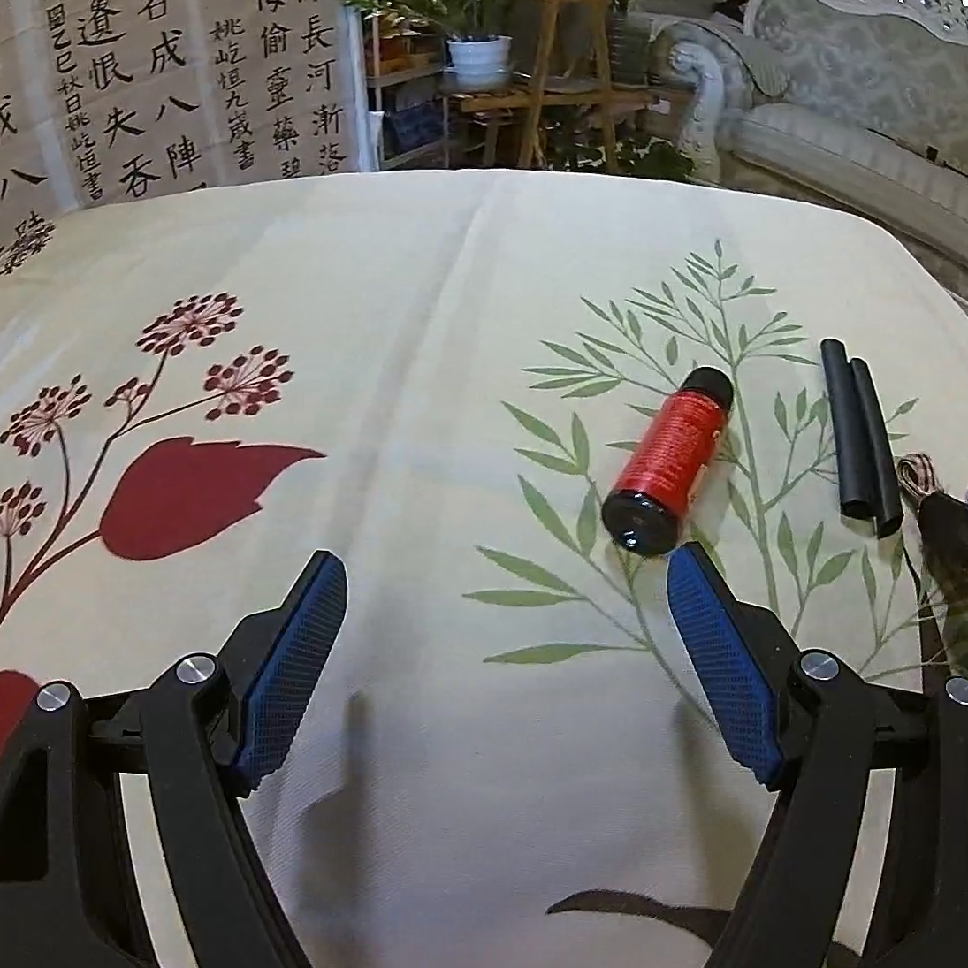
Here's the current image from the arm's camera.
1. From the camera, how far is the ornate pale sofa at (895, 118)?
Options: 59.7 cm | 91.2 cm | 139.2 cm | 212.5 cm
139.2 cm
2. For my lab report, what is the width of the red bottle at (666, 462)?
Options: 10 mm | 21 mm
21 mm
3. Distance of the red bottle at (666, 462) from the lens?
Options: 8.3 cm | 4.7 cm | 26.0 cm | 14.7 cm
14.7 cm
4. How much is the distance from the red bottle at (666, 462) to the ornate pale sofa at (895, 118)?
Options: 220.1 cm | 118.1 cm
220.1 cm
